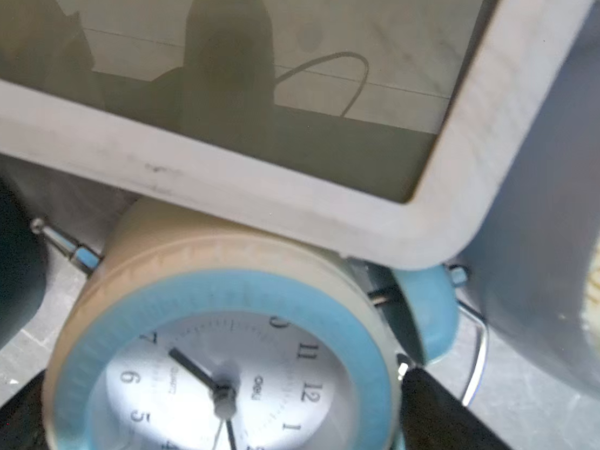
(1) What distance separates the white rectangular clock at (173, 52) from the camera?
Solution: 6.2cm or so.
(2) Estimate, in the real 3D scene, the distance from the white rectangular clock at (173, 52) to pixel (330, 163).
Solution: Looks like 3.7cm.
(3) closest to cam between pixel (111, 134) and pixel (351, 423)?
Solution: The nearer one is pixel (111, 134).
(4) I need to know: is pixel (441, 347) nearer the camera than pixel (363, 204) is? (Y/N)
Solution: N.
